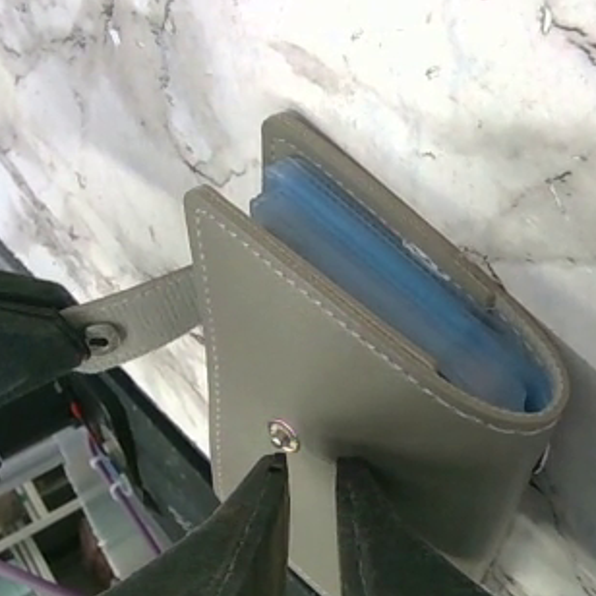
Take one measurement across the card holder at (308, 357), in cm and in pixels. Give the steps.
Real size ≈ 7.8 cm
Edges: (188, 221), (503, 530)
Apparent size = √((503 - 188)² + (530 - 221)²) = 441 px
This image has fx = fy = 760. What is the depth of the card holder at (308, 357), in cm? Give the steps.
Distance from the camera = focal length · real size / apparent size = 760 · 7.8 / 441 = 13.4 cm
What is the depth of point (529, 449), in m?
0.111
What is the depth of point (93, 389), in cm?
44.4
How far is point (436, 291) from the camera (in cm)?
12.0
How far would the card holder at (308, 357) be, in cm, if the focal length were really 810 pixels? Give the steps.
Distance from the camera = focal length · real size / apparent size = 810 · 7.8 / 441 = 14.3 cm
